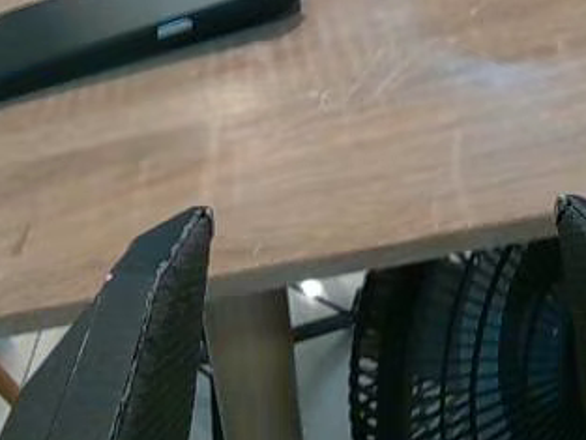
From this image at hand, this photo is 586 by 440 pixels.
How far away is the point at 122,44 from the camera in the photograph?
0.326 metres

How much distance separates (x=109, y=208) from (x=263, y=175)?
0.056 m

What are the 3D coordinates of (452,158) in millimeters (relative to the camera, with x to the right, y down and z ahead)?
(50, -19, 233)

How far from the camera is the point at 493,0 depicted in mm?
287

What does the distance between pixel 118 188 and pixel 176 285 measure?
7.32 inches

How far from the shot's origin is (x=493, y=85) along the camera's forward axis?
0.251 m

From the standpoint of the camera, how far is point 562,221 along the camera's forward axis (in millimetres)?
107

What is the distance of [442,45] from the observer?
276 mm

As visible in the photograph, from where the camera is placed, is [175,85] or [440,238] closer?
[440,238]

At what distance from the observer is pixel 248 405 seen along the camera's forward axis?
1.421 feet

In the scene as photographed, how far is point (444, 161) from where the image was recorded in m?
0.234

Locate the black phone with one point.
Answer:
(130, 12)

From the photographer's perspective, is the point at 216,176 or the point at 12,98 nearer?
the point at 216,176

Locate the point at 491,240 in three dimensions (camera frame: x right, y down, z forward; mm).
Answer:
(57, 6, 216)

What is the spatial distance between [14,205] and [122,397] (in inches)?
8.86

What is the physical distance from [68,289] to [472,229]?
127mm

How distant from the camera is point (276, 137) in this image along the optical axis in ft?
0.872
